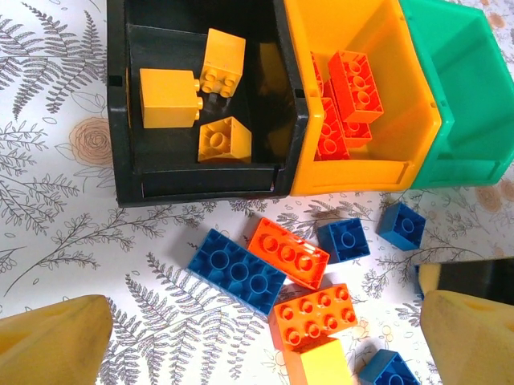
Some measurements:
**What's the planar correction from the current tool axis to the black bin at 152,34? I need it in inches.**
Left: 3.8 in, up: 3.1 in.

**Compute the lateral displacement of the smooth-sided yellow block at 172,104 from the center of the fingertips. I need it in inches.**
Left: 2.6 in.

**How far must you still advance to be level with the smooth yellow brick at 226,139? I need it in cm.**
About 16.4 cm.

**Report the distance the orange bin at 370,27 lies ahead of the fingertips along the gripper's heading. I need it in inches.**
About 10.7 in.

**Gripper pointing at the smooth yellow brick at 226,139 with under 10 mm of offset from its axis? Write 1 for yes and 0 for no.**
0

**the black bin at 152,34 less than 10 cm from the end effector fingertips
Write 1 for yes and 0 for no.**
0

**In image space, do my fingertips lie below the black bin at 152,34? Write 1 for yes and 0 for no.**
1.

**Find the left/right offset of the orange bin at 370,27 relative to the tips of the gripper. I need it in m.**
Right: 0.105 m.

